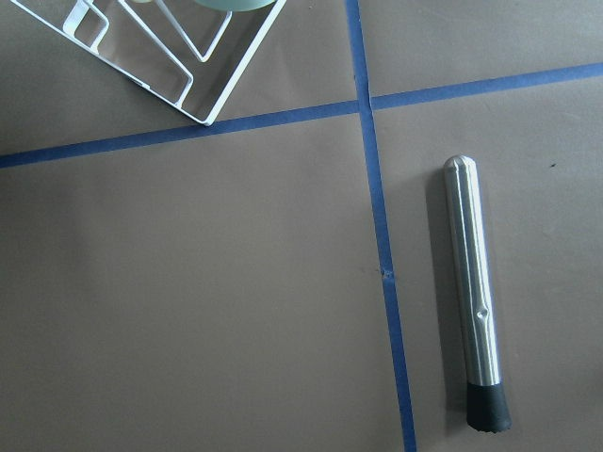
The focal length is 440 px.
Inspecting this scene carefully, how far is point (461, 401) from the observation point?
35.1cm

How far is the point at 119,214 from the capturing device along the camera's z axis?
0.351m

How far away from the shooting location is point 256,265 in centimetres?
35.0

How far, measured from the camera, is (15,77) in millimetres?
345

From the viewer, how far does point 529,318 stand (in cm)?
34.5

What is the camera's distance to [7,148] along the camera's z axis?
35.0cm

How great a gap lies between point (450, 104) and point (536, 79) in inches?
2.63

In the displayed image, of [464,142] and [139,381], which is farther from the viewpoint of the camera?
[139,381]

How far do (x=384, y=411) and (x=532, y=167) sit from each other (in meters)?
0.225

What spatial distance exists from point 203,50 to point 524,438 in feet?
1.307

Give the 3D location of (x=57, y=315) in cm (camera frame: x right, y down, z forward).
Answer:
(-20.1, 7.2, 35.8)

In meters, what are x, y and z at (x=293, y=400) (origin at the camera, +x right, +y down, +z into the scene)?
(-0.007, 0.140, 0.356)

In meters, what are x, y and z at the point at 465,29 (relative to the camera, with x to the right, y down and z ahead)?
(0.124, -0.150, 0.331)

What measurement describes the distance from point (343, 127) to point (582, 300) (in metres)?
0.231

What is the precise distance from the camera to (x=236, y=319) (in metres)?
0.353

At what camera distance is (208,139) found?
13.54 inches

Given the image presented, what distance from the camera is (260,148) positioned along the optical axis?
34.3 centimetres

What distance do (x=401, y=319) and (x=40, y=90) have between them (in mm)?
339

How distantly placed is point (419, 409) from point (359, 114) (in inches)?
9.43
